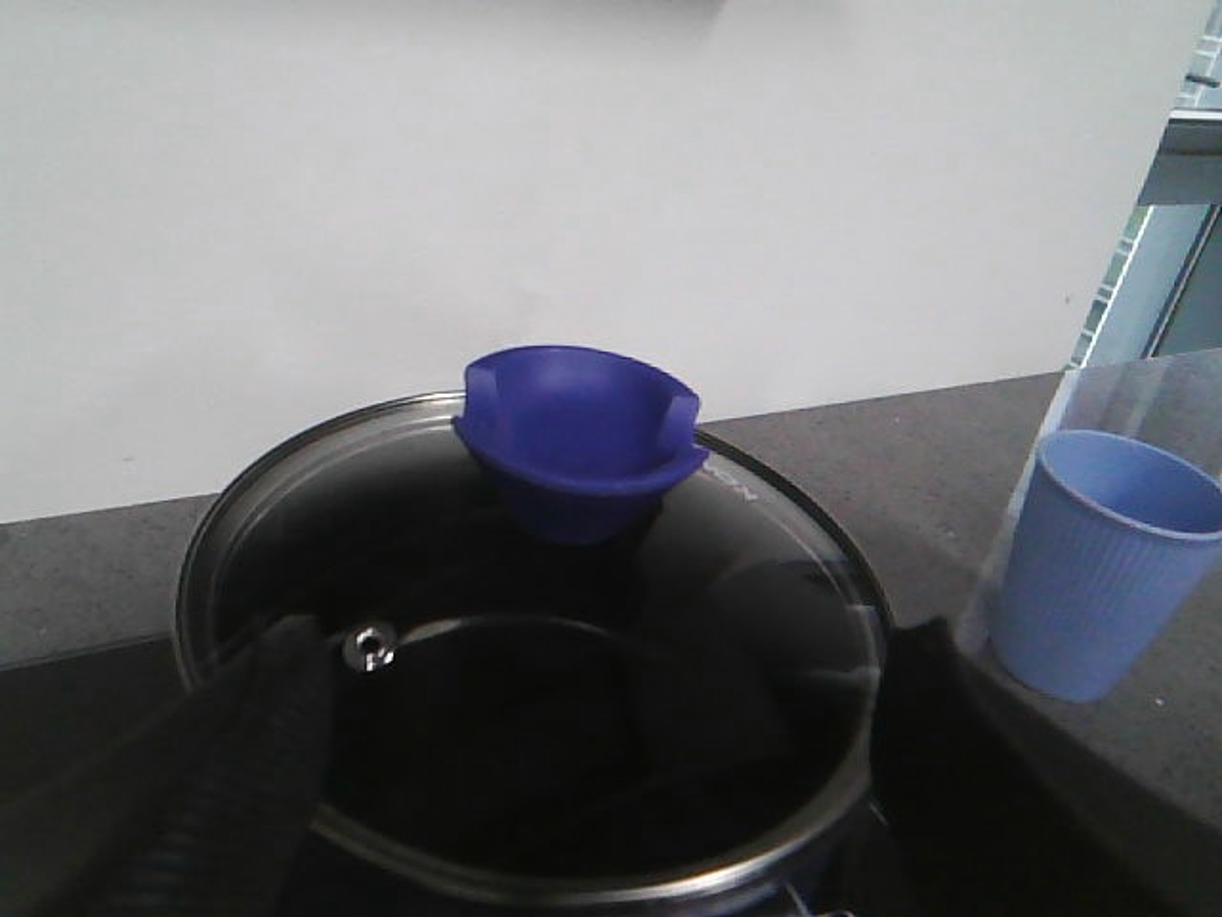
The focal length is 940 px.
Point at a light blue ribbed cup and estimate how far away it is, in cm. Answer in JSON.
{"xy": [1117, 535], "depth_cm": 37.5}
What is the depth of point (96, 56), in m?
0.354
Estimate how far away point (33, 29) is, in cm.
34.2
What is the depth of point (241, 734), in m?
0.085
